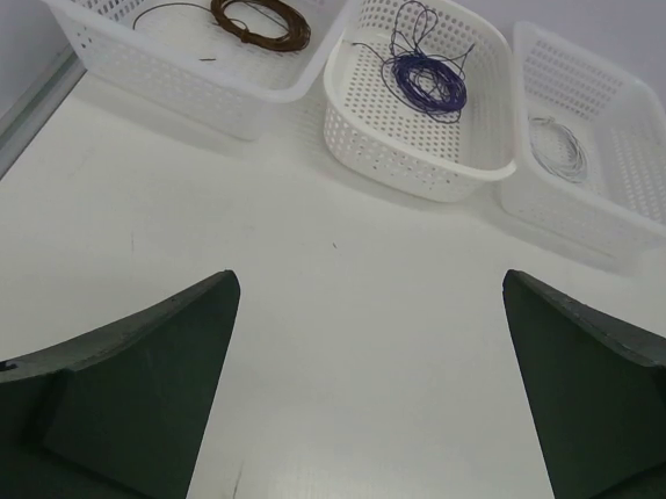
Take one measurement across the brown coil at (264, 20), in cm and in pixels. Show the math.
Real span ≈ 13.2 cm
Edges: (211, 6), (310, 33)
Apparent span = sqrt((310 - 211)^2 + (33 - 6)^2) = 103 px
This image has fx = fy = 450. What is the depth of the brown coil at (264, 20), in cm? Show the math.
Depth = focal length * real span / apparent span = 450 * 13.2 / 103 = 57.7 cm
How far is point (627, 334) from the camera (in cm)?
8.7
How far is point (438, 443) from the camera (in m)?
0.389
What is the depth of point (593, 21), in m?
0.684
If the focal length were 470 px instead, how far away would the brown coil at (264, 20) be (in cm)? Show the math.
Depth = focal length * real span / apparent span = 470 * 13.2 / 103 = 60.2 cm
